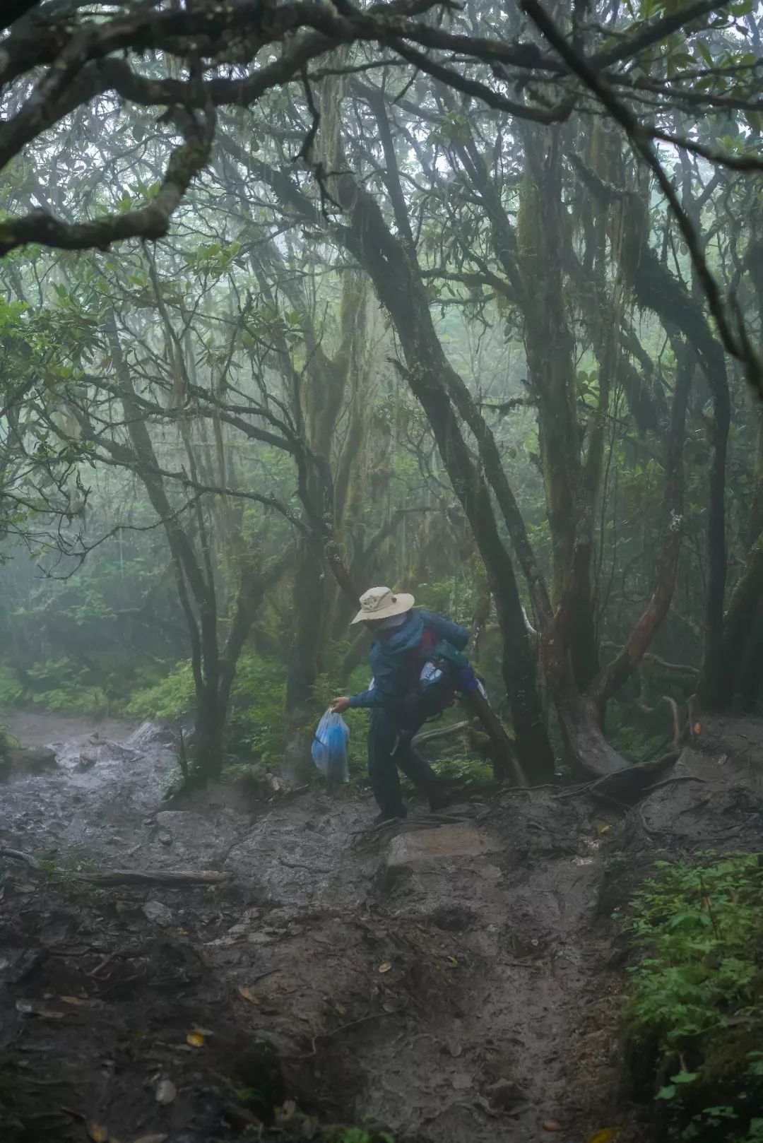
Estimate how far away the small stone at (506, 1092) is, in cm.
400.4
